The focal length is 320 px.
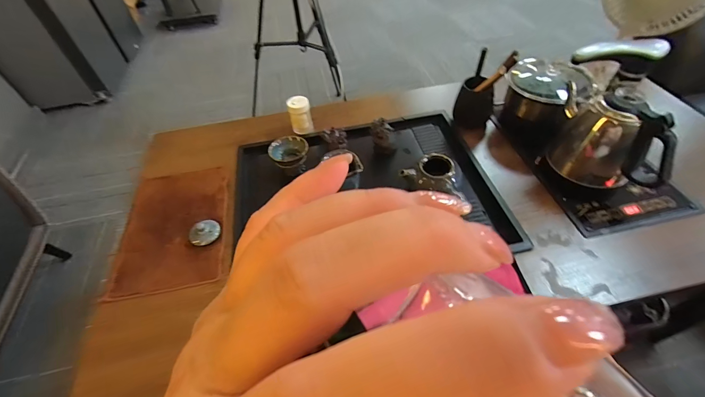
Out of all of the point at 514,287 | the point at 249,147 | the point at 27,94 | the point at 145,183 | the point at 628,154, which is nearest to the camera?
the point at 514,287

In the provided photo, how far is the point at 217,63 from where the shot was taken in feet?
6.841

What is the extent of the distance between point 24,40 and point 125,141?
0.775m

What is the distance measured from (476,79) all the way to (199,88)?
182.4cm

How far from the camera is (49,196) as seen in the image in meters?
1.442

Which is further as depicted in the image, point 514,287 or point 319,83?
point 319,83

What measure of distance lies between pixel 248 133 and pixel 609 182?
737 mm

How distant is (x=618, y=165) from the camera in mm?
548

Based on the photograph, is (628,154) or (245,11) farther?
(245,11)

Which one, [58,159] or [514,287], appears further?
[58,159]

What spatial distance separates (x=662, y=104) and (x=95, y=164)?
7.047 ft

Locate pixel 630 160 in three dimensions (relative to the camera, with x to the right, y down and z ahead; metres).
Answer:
(0.453, -0.061, 0.528)

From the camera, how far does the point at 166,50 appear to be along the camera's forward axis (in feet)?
7.422

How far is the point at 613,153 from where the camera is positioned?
0.544m

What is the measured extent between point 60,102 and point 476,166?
2.416m

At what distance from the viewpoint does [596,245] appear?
0.514m

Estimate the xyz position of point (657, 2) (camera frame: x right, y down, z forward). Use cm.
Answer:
(57.8, -37.0, 61.3)

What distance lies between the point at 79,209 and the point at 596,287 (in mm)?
1843

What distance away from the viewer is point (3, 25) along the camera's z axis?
64.79 inches

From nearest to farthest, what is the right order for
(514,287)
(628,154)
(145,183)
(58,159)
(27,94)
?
1. (514,287)
2. (628,154)
3. (145,183)
4. (58,159)
5. (27,94)

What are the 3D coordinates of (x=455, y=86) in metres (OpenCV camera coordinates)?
(0.221, -0.240, 0.694)

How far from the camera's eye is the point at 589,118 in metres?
0.536

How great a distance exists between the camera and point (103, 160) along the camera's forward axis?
1602 mm
